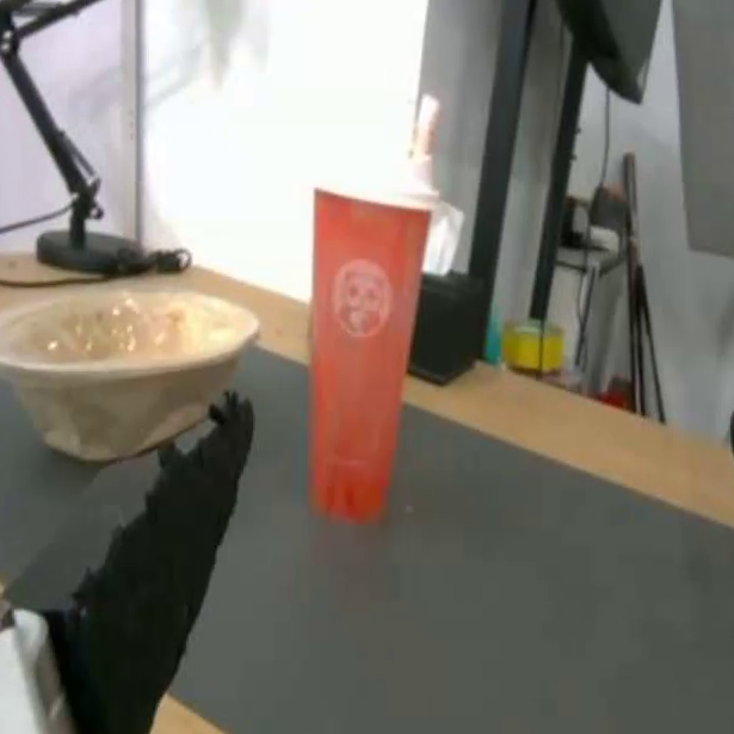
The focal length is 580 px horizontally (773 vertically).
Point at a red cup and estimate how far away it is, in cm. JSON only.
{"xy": [370, 240], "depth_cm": 36.3}
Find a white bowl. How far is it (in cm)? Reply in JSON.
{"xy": [111, 371], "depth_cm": 37.1}
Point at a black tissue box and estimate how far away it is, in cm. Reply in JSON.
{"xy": [445, 339], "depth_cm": 71.6}
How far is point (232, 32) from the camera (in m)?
0.935
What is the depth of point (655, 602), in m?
0.452
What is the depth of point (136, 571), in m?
0.085
